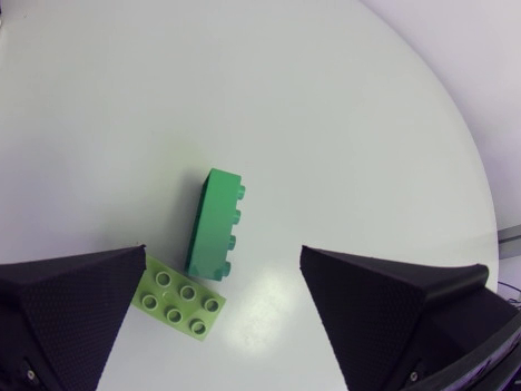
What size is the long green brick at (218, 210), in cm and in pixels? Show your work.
Physical size ≈ 6.2 cm
Endpoints: (205, 278), (227, 172)
Size in pixels = √((227 − 205)² + (278 − 172)²) = 108 px
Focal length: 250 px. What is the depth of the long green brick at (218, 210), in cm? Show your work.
Distance from the camera = focal length × physical size / size in pixels = 250 × 6.2 / 108 = 14.4 cm
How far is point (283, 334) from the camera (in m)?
0.16
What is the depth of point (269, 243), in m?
0.18
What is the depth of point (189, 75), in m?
0.20
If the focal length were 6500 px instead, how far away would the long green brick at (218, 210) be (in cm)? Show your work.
Distance from the camera = focal length × physical size / size in pixels = 6500 × 6.2 / 108 = 373.1 cm
